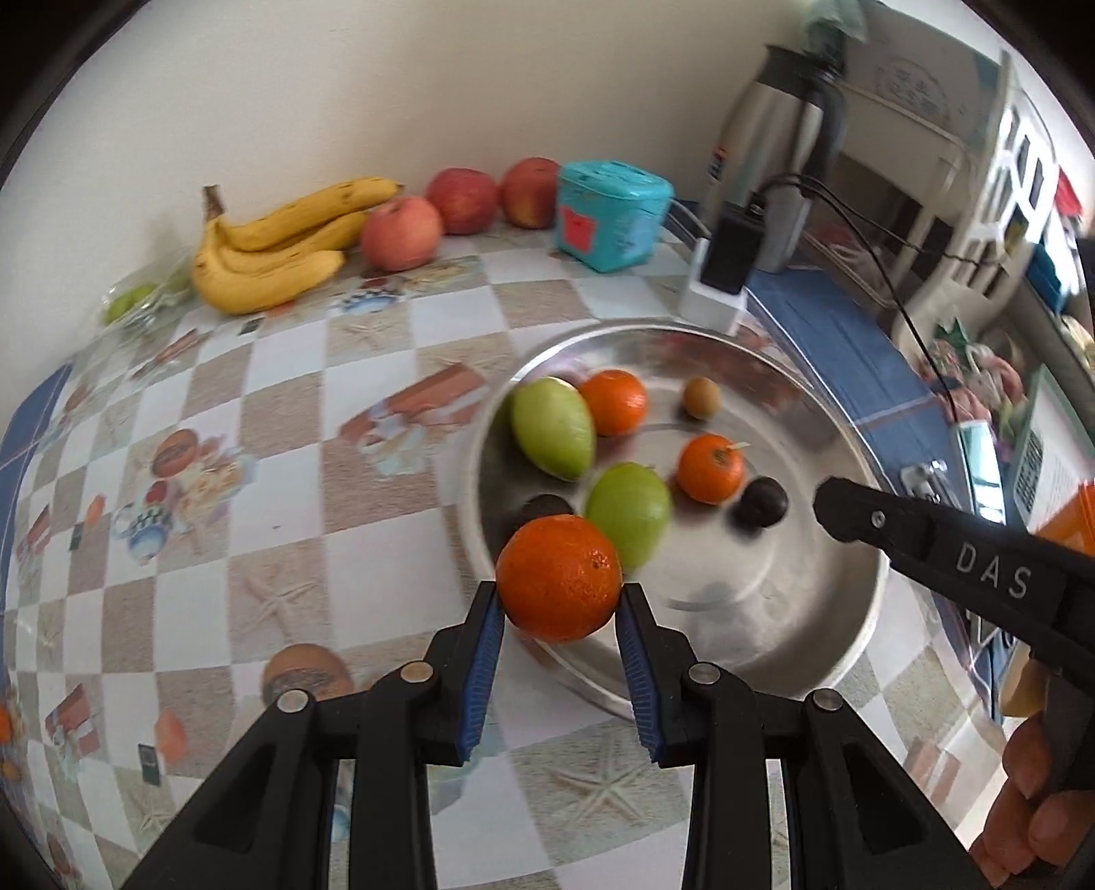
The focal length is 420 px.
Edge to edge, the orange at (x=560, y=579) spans 3 centimeters.
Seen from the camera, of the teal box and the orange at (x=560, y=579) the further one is the teal box.
